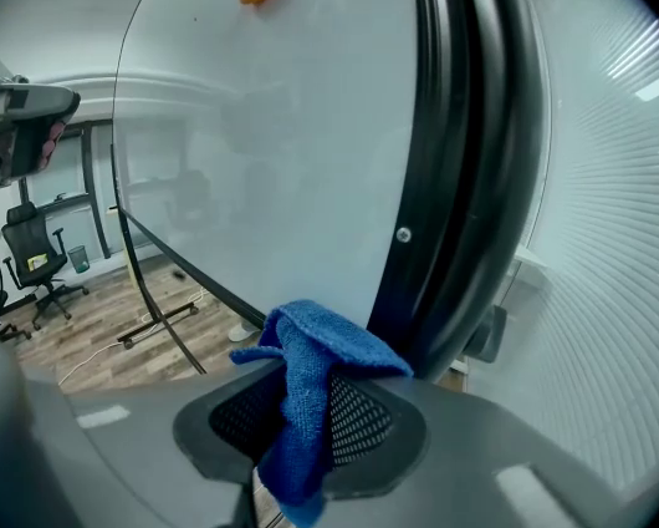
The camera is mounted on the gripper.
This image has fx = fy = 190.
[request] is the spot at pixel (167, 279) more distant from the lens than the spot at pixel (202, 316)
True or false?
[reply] True
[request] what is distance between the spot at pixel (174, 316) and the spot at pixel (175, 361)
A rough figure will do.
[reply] 41 cm
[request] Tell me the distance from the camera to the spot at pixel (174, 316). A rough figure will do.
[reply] 104 cm
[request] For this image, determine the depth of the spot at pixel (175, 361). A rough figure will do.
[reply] 76 cm
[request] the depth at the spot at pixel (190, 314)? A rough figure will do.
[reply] 110 cm
